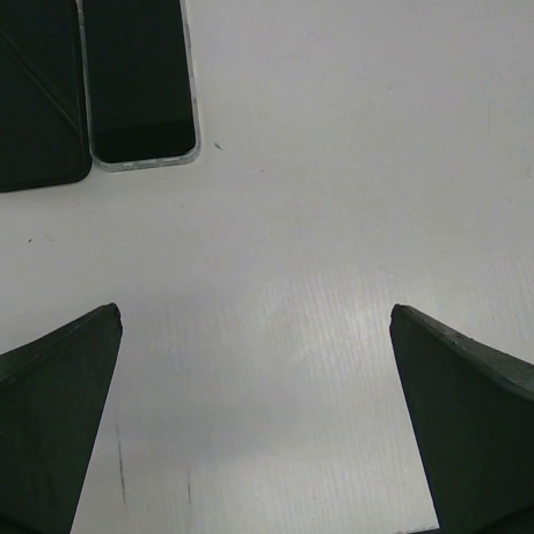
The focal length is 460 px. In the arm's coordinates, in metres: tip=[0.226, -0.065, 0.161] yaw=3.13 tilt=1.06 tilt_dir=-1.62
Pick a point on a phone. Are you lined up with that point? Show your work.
Phone: pixel (143, 105)
Where the gripper would land if lowered straight down: (243, 328)
Offset right in the picture ≈ -0.071 m
Offset up in the picture ≈ 0.151 m
Picture right, in the arm's axes = (cos(yaw), sin(yaw)) = (cos(3.13), sin(3.13)) = (-1.000, 0.012)
Picture up, in the arm's axes = (-sin(yaw), cos(yaw)) = (-0.012, -1.000)
Move = offset right × picture right + offset up × picture up = -0.071 × (-1.000, 0.012) + 0.151 × (-0.012, -1.000) = (0.069, -0.152) m
Goal = tip + move = (0.226, -0.065) + (0.069, -0.152) = (0.295, -0.217) m
Length of the move = √(0.069² + (-0.152)²) = 0.167 m
Lined up (within 0.02 m)? 0.167 ≥ 0.02, so no
